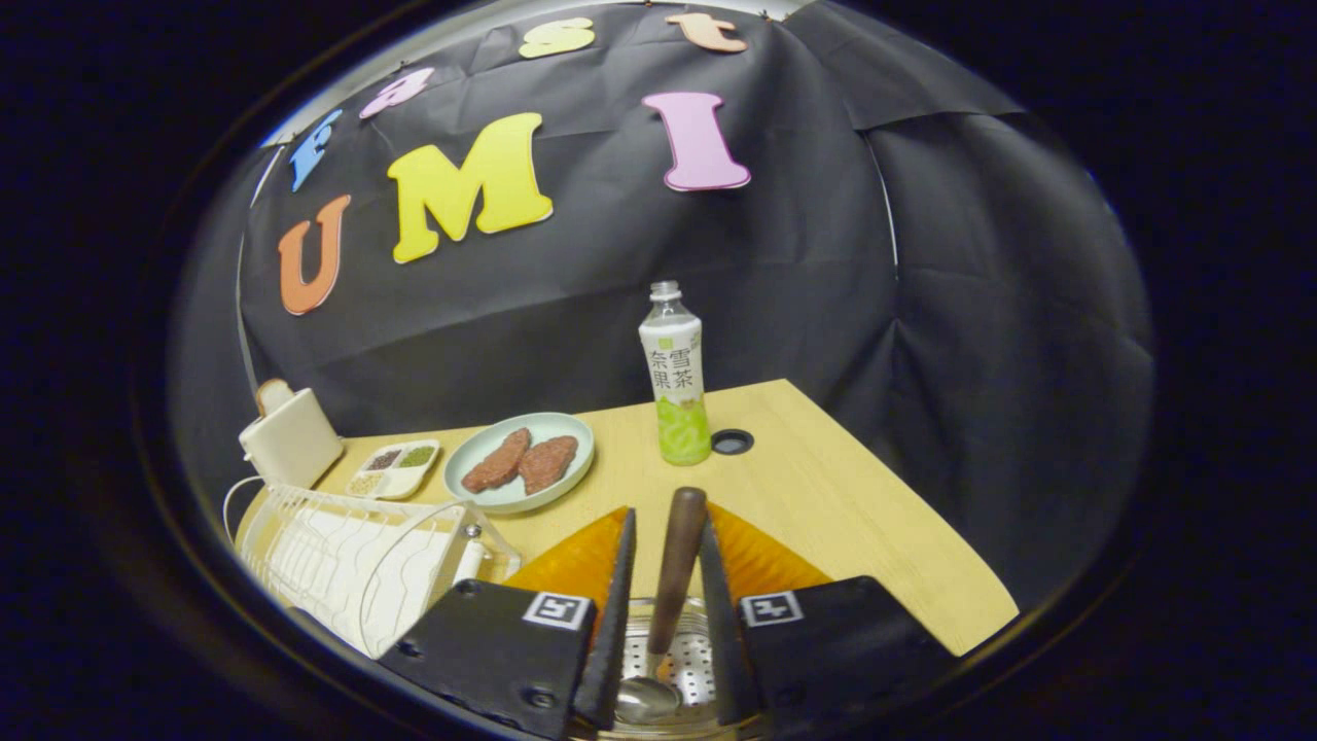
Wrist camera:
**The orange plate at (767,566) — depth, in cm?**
The orange plate at (767,566) sits about 8.5 centimetres away.

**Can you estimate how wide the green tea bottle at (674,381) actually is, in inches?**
The green tea bottle at (674,381): about 2.0 inches.

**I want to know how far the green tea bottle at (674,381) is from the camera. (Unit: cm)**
Estimated at 32.0 centimetres.

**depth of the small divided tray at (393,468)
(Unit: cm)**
It's 35.0 centimetres away.

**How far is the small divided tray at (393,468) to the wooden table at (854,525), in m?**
Looks like 0.594 metres.

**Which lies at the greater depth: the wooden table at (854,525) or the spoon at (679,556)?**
Looks like the wooden table.

